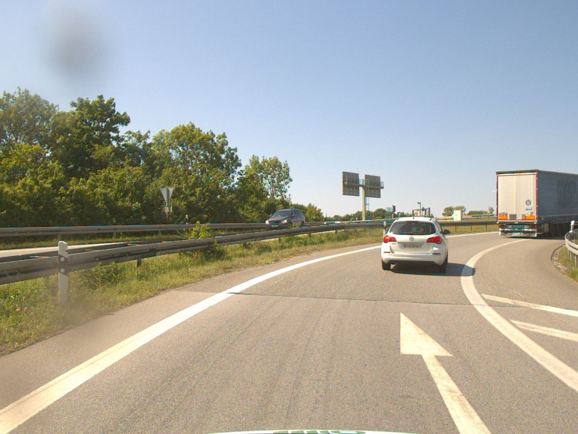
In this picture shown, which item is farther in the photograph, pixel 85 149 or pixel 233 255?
pixel 85 149

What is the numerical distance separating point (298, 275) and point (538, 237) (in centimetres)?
2711

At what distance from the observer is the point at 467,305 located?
34.1 ft

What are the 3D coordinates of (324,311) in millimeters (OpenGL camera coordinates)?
(566, -1426, -9218)

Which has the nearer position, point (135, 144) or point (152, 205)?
point (152, 205)

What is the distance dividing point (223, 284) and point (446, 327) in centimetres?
562

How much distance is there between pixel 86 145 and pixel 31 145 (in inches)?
177

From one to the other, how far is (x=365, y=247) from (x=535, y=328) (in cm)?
1824

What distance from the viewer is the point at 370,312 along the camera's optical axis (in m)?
9.43

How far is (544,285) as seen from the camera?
45.5ft

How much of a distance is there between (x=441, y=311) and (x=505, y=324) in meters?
1.24

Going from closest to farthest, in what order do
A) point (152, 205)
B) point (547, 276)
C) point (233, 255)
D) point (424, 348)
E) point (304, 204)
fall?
point (424, 348) < point (547, 276) < point (233, 255) < point (152, 205) < point (304, 204)

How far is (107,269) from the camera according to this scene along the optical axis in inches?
457

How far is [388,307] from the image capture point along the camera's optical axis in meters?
9.96

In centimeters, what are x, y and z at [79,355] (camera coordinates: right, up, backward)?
(-219, -138, -610)

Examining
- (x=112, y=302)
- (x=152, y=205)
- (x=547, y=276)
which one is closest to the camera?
(x=112, y=302)

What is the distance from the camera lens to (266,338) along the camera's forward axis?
7.24 m

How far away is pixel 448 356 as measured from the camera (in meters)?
6.58

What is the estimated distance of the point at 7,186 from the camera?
90.0 feet

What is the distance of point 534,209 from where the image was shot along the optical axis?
35307 mm

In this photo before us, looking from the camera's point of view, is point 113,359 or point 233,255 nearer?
point 113,359

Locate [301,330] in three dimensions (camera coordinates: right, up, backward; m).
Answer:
(0.17, -1.44, -7.76)

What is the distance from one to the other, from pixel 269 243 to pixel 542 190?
809 inches
